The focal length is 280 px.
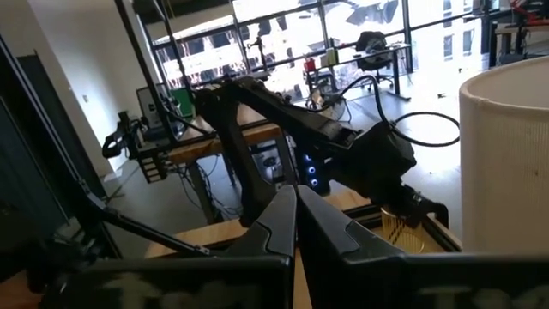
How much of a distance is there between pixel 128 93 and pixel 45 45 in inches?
47.45

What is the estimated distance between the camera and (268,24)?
4.42 metres

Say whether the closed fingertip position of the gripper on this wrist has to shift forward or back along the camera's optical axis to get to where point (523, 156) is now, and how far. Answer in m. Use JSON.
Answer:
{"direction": "forward", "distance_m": 0.029}

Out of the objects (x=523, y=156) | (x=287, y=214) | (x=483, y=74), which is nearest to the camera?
(x=287, y=214)

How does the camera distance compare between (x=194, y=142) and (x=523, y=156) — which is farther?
(x=194, y=142)

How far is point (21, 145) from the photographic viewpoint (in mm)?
2605

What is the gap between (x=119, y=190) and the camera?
11.987 feet

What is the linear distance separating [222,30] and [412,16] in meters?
2.97

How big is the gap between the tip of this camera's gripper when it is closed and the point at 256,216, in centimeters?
53.4

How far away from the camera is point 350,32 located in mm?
4480

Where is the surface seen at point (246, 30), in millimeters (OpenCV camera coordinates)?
(-413, -1926, 4414)

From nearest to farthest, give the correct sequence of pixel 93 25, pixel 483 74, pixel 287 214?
pixel 287 214, pixel 483 74, pixel 93 25

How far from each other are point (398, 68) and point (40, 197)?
504.5 cm

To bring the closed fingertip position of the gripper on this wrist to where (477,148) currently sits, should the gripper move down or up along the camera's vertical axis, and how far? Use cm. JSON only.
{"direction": "up", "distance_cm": 2.1}

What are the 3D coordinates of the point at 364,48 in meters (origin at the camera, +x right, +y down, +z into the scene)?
(1.482, -1.672, 4.492)

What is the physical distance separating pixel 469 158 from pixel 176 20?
510.7 centimetres

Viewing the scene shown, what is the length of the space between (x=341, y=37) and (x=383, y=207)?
454.0cm

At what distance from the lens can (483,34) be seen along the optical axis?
3.71 metres

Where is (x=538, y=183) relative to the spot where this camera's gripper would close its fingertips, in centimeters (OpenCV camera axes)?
(12.1, -0.3, 2.7)

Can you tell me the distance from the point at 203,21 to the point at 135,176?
2.65 metres

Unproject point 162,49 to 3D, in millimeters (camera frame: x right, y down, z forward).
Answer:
(-1942, -1807, 4892)

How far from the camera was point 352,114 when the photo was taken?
4.05 m

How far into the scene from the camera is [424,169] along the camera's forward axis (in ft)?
7.92

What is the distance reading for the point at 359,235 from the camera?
67mm

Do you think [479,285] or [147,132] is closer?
[479,285]

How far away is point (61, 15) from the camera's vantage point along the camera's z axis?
336.1 centimetres
